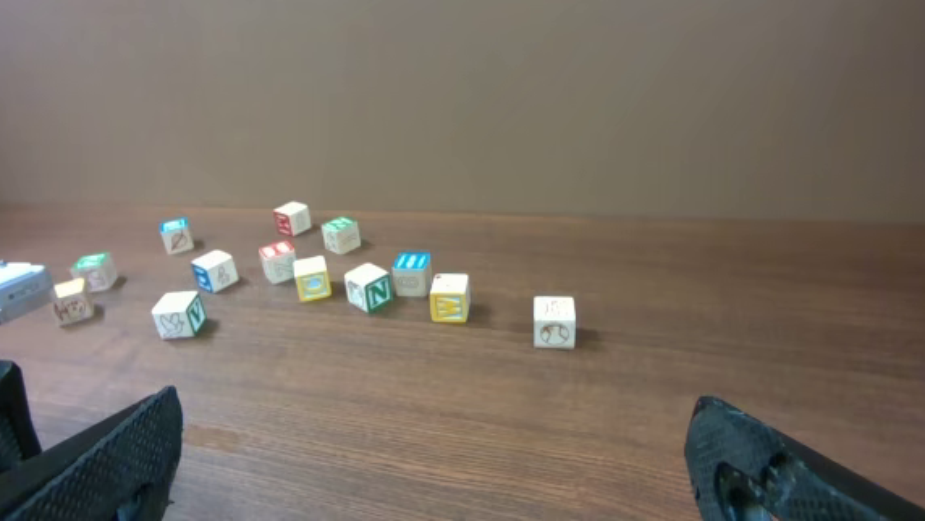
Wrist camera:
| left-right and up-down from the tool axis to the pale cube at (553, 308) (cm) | right 8.8 and down 14.9 |
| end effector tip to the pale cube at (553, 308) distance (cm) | 31.7 |
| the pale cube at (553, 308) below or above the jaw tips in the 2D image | above |
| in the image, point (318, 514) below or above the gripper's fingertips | below |
